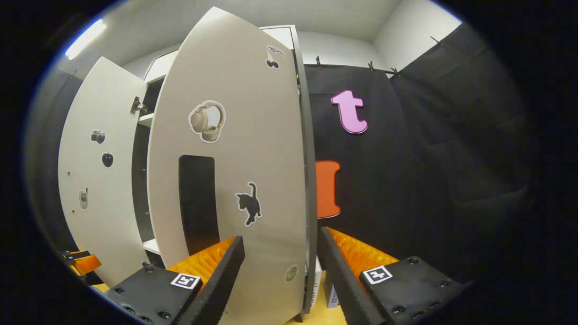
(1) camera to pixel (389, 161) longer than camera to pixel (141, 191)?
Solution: Yes
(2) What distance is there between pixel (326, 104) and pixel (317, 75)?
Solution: Approximately 281 millimeters
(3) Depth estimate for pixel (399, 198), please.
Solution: Approximately 835 millimeters
